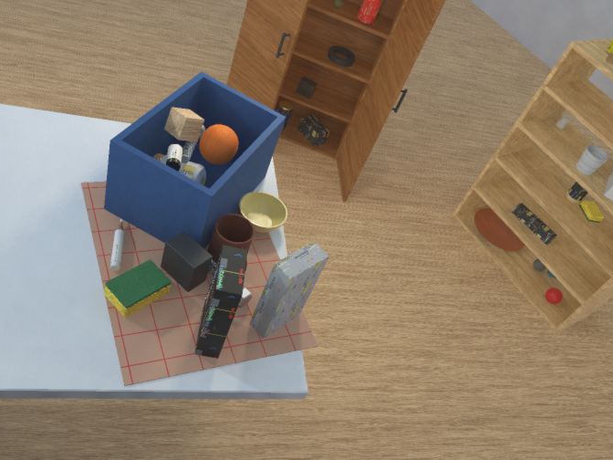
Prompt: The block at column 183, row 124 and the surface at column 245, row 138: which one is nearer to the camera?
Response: the block at column 183, row 124

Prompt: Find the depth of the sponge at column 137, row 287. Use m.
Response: 0.99 m

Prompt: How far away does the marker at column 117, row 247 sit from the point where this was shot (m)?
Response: 1.05 m

